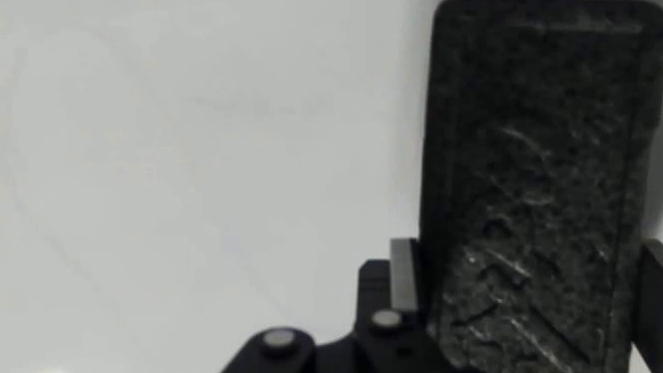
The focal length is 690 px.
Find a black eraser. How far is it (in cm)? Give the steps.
Position in the image: (543, 135)
Opposite edges: (421, 196), (639, 222)
Span in the image = sqrt((639 - 421)^2 + (222 - 196)^2) = 220 px
Real span ≈ 4.9 cm
Depth = focal length * real span / span in the image = 690 * 4.9 / 220 = 15.4 cm
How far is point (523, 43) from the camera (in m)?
0.149
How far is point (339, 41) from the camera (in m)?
0.199
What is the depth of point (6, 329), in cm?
24.9
